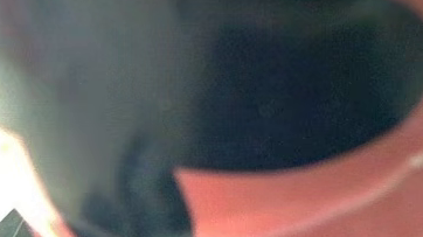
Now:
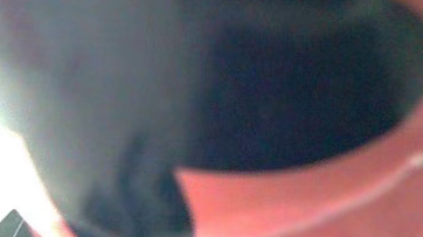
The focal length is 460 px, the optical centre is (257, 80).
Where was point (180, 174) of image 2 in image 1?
moved
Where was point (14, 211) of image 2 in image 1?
on the gripper
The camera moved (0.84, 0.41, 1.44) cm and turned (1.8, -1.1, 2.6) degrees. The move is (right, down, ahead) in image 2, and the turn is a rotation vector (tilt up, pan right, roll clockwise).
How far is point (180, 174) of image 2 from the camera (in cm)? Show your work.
In image 1: it moved, so can't triangulate
Depth by eye ≈ 5.1 cm
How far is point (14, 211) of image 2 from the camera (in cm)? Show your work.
In image 1: it moves with the camera, so can't triangulate
Depth by eye ≈ 6.6 cm
